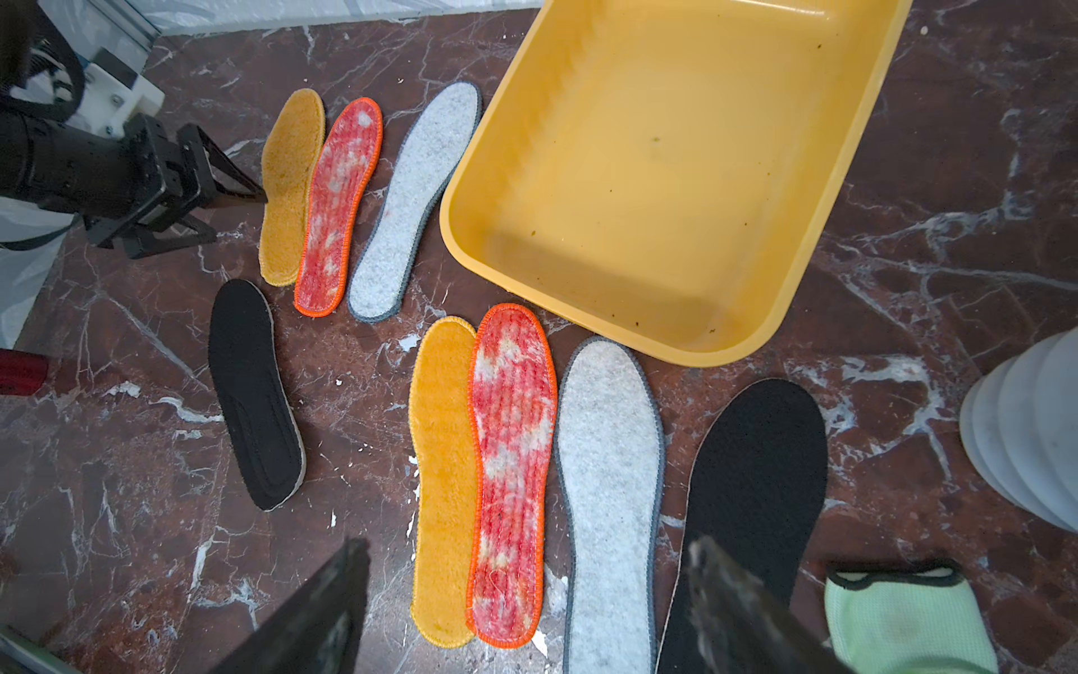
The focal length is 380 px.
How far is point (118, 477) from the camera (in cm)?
39.1
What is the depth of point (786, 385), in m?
0.273
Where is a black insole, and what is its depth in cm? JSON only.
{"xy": [264, 433], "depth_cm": 35.7}
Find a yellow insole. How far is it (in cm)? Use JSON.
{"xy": [293, 144], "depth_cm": 43.9}
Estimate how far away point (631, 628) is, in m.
0.258
